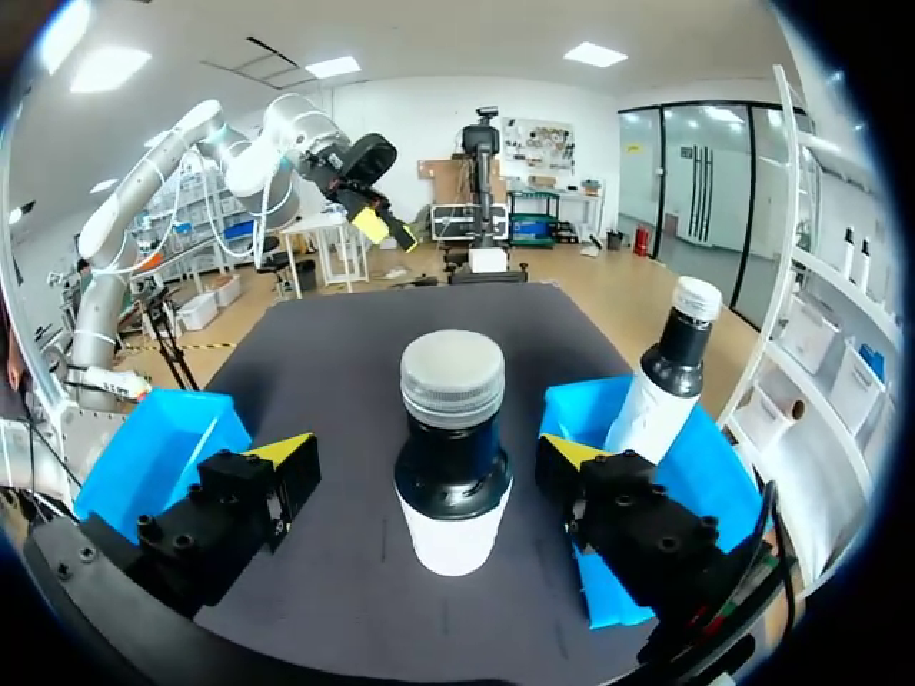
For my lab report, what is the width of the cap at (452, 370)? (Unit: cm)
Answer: 3.7 cm
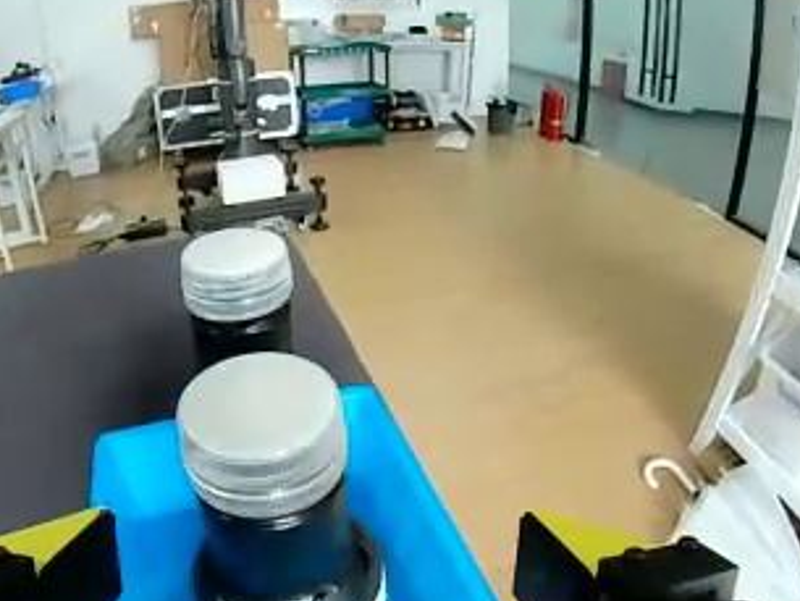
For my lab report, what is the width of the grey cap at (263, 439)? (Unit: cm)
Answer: 3.7 cm
